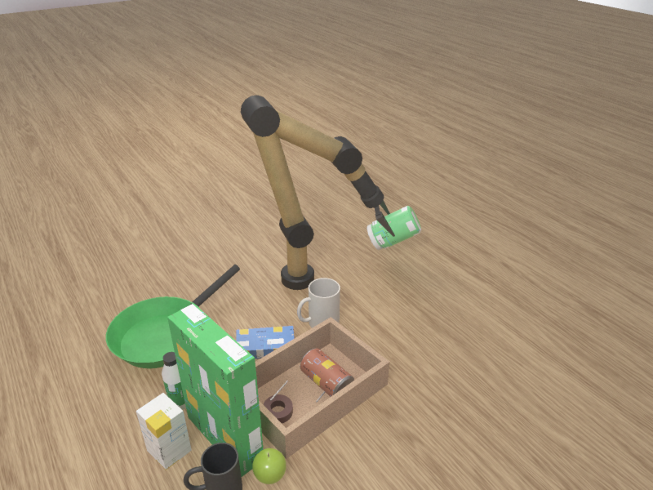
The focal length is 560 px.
[request] Check the photo: how much farther is the box at [264, 339] than the mug at [218, 464]?
[1] 0.62 metres [2] 0.30 metres
[reply] 2
[request] Need the camera-distance difference: point [143, 363] minus point [218, 408].
[1] 0.77 metres [2] 0.26 metres [3] 1.33 metres [4] 0.44 metres
[reply] 2
[request] Relative to the camera, is point [352, 352] farther off than point [337, 274]?
[1] No [2] Yes
[reply] 1
[request] Can you tell how much farther the camera is from point [334, 287] than from point [219, 428]?
[1] 0.72 metres [2] 0.37 metres
[reply] 2
[request] In three-dimensional space, how far apart are the box at [264, 339] and the mug at [218, 464]?
[1] 0.60 metres [2] 0.21 metres [3] 0.36 metres
[reply] 3
[request] Please estimate how far point [352, 352] lies from point [219, 428].
[1] 0.23 metres [2] 0.66 metres [3] 1.11 metres [4] 0.39 metres
[reply] 4
[request] Using depth, how far is point [218, 408] from point [143, 363]?
[1] 0.22 metres [2] 0.09 metres [3] 0.14 metres [4] 0.34 metres
[reply] 4
